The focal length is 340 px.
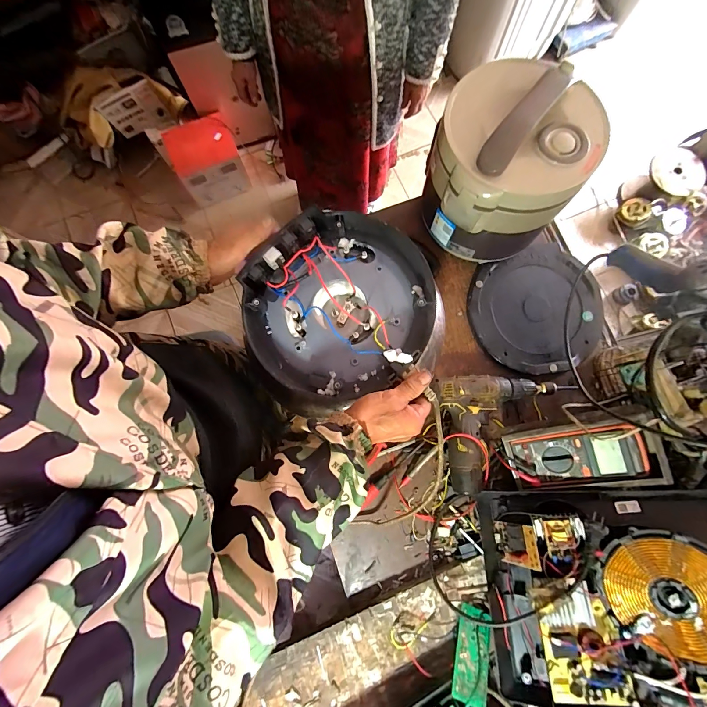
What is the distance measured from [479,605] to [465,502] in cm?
14.7

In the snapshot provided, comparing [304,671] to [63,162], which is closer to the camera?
[304,671]

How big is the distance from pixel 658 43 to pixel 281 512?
107.82 inches

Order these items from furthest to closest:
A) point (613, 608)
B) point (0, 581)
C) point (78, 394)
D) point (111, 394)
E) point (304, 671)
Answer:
point (304, 671)
point (613, 608)
point (111, 394)
point (78, 394)
point (0, 581)

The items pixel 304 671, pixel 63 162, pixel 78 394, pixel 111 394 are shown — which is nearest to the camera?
pixel 78 394

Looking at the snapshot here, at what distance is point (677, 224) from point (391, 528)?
1.773 meters

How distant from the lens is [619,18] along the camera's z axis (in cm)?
153.9

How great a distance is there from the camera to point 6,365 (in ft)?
0.691

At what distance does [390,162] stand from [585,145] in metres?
0.910

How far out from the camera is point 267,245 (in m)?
0.458

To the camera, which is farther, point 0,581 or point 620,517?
point 620,517

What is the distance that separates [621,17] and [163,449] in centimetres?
245.0

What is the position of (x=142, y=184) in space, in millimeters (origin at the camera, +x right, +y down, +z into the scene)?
(-948, -761, 1525)

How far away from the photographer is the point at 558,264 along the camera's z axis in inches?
25.14

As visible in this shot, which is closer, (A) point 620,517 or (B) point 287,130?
(A) point 620,517

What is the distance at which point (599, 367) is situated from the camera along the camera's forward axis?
62.1cm

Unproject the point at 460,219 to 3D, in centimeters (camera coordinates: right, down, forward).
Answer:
(16.5, -20.6, 52.3)

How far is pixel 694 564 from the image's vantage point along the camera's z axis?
431 mm

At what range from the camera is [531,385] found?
0.587 meters

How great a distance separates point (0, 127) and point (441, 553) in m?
2.134

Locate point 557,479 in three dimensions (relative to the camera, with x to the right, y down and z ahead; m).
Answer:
(0.329, 0.202, 0.546)

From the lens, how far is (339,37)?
68.3 centimetres

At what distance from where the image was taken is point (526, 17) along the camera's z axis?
1.326m
